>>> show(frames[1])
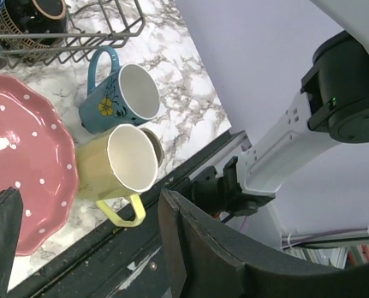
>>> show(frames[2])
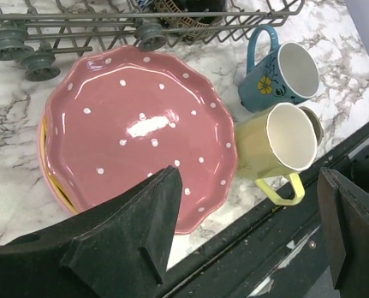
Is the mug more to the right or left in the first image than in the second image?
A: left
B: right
A
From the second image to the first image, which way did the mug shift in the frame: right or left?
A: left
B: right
A
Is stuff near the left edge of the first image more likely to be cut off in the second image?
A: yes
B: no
B
